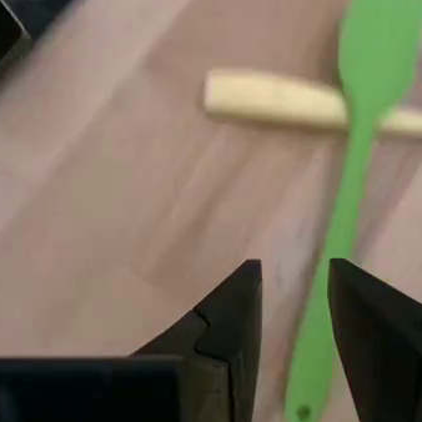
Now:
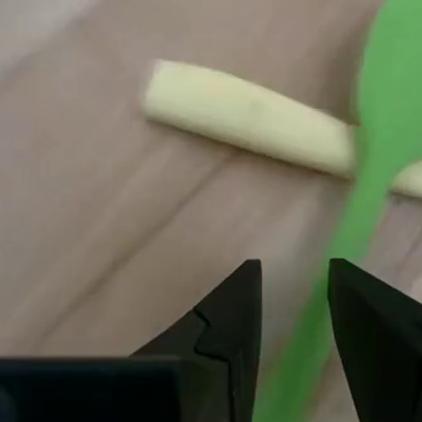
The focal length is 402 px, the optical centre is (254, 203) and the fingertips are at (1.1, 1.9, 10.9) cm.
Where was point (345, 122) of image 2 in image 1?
[338, 91]
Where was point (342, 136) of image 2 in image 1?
[337, 102]
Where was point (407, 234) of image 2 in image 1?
[393, 162]
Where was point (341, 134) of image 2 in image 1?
[336, 100]
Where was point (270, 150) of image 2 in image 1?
[290, 122]
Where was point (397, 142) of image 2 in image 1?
[377, 102]
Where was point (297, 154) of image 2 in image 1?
[309, 124]
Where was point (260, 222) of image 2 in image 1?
[290, 174]
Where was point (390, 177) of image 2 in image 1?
[375, 127]
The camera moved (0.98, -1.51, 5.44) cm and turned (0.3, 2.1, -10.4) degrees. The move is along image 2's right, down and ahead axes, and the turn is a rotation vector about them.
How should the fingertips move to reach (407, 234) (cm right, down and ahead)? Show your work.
Match in image 1: (393, 162)
Lens distortion: small
Without the rotation = (393, 162) rotated by (-0.3, -2.1, 10.4) degrees = (382, 189)
Shift in y = 189 - 234 = -45 px
Pixels from centre = 189 - 203 = -14 px
Depth = (focal length * move down - pixels from centre * move ahead) / shift = (402 * (-1.51) - (-14) * 5.44) / (-45) = (-607.02 - (-76.16)) / (-45) = -530.86 / (-45) = 11.8 cm
Right of the camera = (x - centre x) * depth / focal length = (407 - 254) * 11.8 / 402 = 4.5 cm
Down from the camera = (y - centre y) * depth / focal length = (234 - 203) * 11.8 / 402 = 0.9 cm
Offset = (right, down, depth) - fingertips = (4.5, 0.9, 11.8) - (1.1, 1.9, 10.9) = (3.4, -1.0, 0.9) cm
Is that point where the fingertips would close? maybe
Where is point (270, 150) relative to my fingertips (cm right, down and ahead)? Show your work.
Match in image 1: (290, 122)
Lens distortion: small
Without the rotation = (290, 122) rotated by (-0.3, -2.1, 10.4) degrees = (289, 131)
Shift in x = 289 - 270 = 19 px
Pixels from centre = 289 - 254 = 35 px
Depth = (focal length * move right - pixels from centre * move ahead) / shift = (402 * 0.98 - 35 * 5.44) / 19 = (393.96 - 190.4) / 19 = 203.56 / 19 = 10.7 cm
Right of the camera = (x - centre x) * depth / focal length = (270 - 254) * 10.7 / 402 = 0.4 cm
Down from the camera = (y - centre y) * depth / focal length = (150 - 203) * 10.7 / 402 = -1.4 cm
Offset = (right, down, depth) - fingertips = (0.4, -1.4, 10.7) - (1.1, 1.9, 10.9) = (-0.7, -3.3, -0.2) cm
Is that point where the fingertips would close? no
